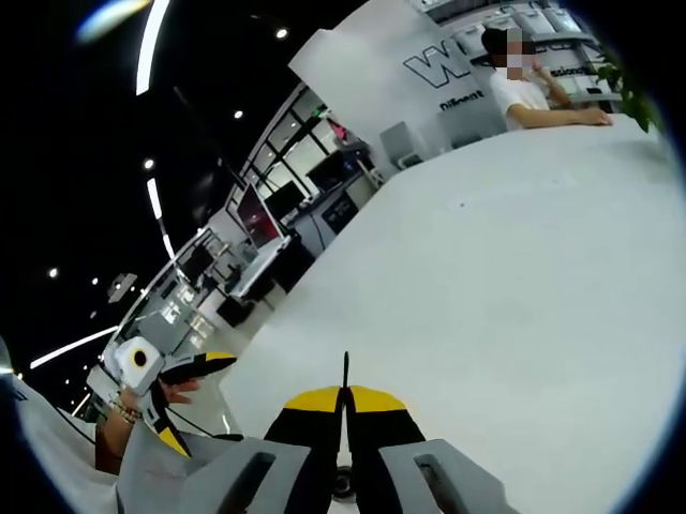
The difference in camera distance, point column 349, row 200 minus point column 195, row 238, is -2.52 meters.
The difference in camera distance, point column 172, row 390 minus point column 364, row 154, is -2.02 meters.
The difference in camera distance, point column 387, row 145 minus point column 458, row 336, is 1.83 meters.
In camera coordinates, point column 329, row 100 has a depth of 1.95 meters.
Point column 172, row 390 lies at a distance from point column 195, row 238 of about 5.90 meters.
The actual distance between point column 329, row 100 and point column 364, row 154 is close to 0.77 meters.
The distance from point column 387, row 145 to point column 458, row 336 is 2.33 meters.
